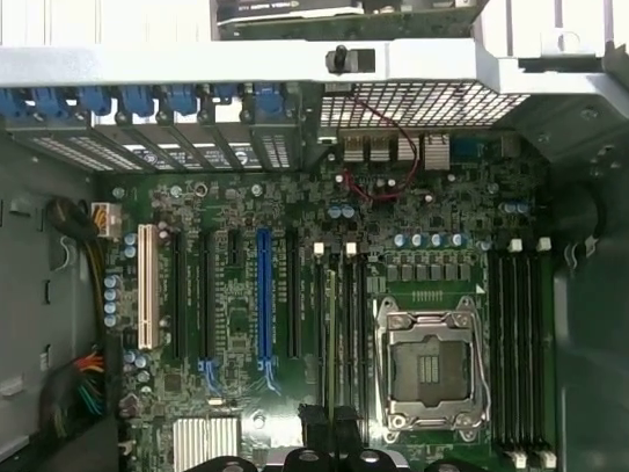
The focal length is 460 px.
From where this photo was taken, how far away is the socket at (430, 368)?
32.1cm

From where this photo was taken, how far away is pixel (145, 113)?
21.7cm

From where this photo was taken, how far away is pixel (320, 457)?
10.5cm

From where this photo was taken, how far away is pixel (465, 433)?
32.0cm

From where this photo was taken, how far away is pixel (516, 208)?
32.7cm

